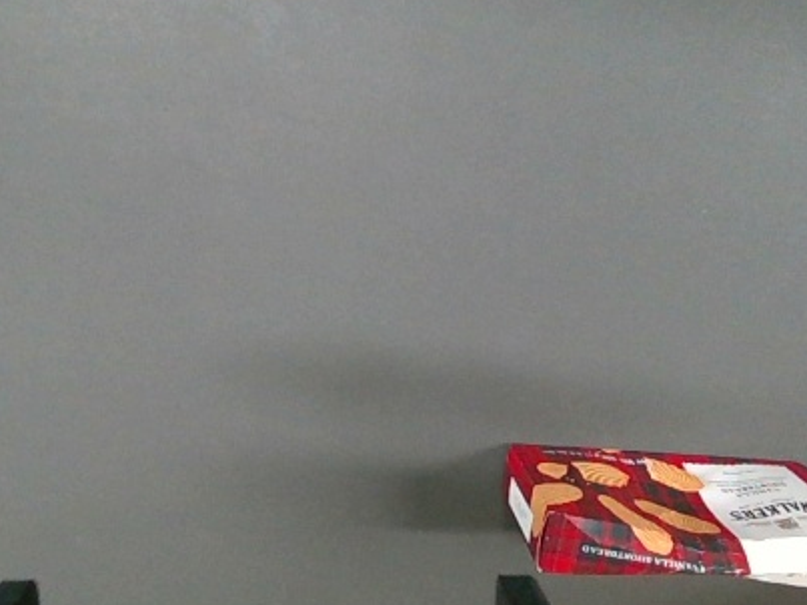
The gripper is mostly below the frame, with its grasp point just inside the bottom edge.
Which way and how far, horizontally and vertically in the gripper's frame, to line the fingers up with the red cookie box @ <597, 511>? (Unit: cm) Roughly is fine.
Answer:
right: 18 and down: 10
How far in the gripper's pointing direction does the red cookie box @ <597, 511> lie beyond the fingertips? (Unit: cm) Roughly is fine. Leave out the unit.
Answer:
29
